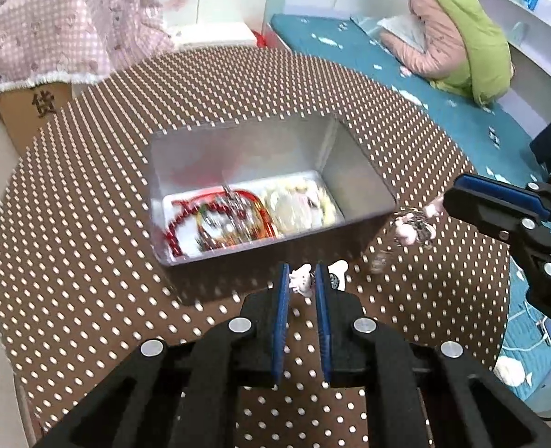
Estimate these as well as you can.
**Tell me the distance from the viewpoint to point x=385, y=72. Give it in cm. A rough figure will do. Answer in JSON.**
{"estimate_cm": 104}

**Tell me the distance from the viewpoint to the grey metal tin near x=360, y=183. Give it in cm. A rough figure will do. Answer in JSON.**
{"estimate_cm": 20}

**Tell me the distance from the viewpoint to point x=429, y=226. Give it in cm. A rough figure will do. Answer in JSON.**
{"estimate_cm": 14}

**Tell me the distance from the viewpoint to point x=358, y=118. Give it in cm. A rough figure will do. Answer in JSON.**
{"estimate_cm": 32}

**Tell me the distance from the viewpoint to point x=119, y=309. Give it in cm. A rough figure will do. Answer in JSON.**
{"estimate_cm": 17}

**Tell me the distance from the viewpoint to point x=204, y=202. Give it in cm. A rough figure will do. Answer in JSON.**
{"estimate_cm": 22}

